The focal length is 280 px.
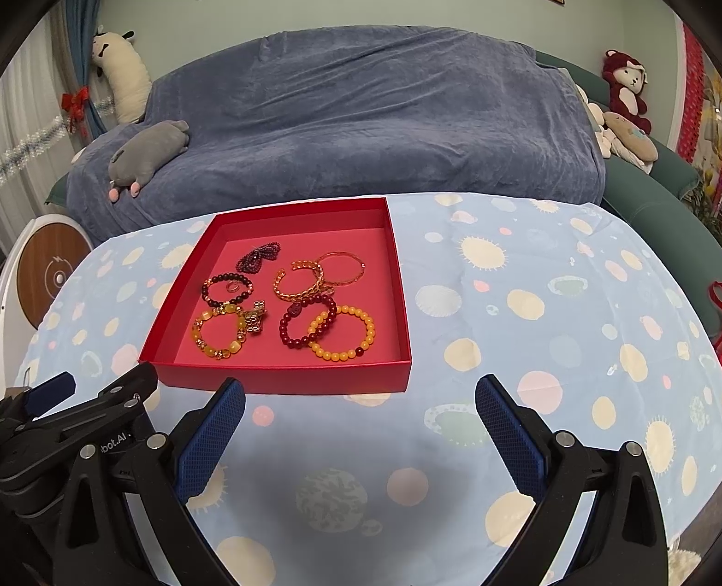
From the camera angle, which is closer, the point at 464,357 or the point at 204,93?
the point at 464,357

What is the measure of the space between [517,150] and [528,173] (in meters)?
0.09

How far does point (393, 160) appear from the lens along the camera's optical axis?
79.3 centimetres

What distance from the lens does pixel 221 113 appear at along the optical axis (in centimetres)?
103.2

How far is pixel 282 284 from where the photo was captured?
0.32 m

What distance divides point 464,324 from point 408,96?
107.4 cm

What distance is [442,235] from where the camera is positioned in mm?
371

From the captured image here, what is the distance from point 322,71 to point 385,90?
0.29m

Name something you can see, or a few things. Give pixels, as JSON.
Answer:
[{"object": "shallow red tray", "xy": [395, 286]}]

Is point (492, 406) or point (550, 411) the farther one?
point (550, 411)

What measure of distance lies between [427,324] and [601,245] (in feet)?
1.21

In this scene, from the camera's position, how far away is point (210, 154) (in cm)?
91.1

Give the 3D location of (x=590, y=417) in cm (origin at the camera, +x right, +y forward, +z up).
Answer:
(21.1, 18.0, -11.2)

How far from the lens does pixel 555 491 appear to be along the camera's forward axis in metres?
0.04

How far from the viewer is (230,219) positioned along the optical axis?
0.36m

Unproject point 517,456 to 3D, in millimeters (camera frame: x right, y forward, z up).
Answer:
(47, 65, -48)

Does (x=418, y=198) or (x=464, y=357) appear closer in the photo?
(x=464, y=357)

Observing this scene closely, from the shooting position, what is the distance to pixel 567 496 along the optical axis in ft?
0.12
